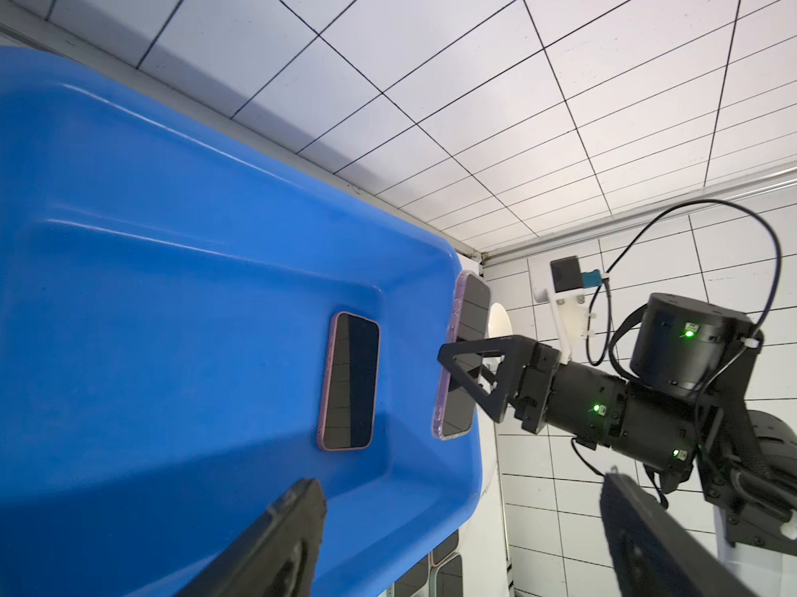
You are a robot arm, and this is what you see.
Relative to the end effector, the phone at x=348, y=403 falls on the left.
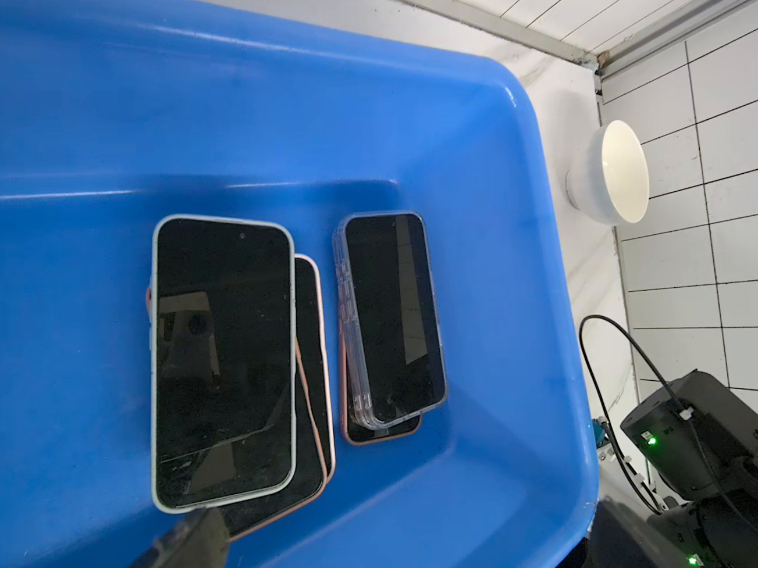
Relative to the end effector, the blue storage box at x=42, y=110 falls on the left.
